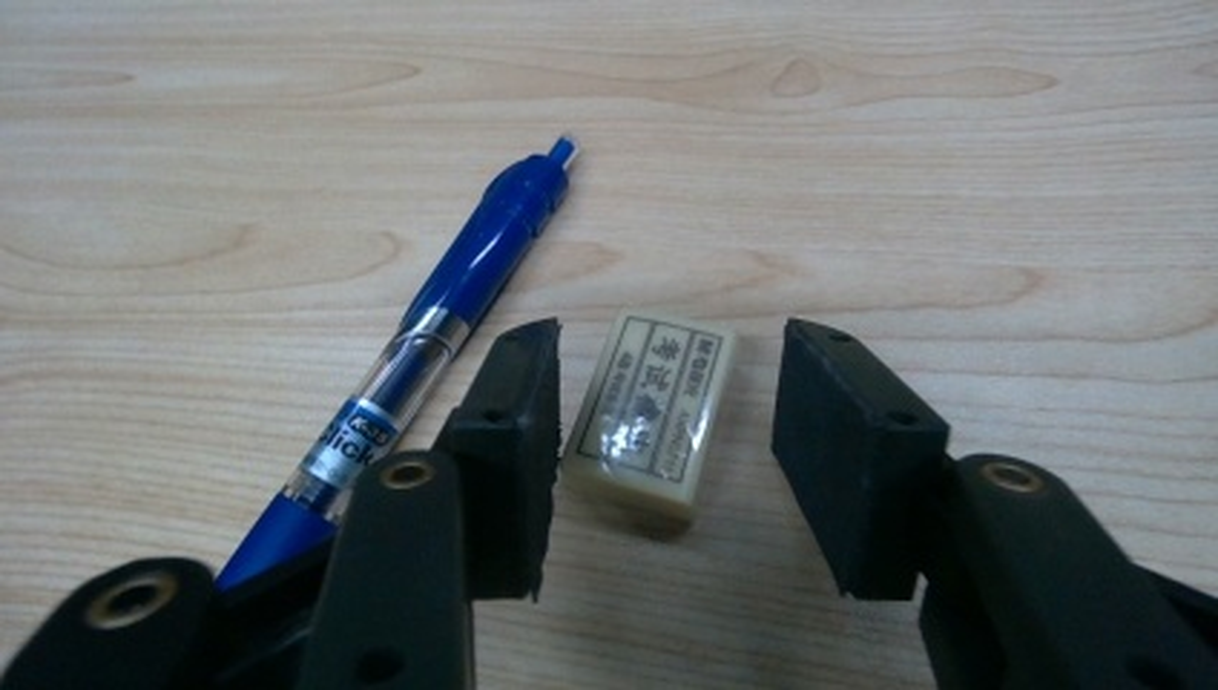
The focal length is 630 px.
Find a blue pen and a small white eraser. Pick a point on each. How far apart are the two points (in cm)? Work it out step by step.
Blue pen: at (527, 194), depth: about 13.5 cm
Small white eraser: at (642, 435), depth: about 10.0 cm
Difference in the image plane: about 5.3 cm
Depth difference = 13.5 - 10.0 = 3.5 cm
Total distance = sqrt(difference in the image plane^2 + depth difference^2) = sqrt(5.3^2 + 3.5^2) = 6.4 cm
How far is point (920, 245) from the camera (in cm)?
12.7
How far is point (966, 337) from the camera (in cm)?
11.5
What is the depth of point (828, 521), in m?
0.079
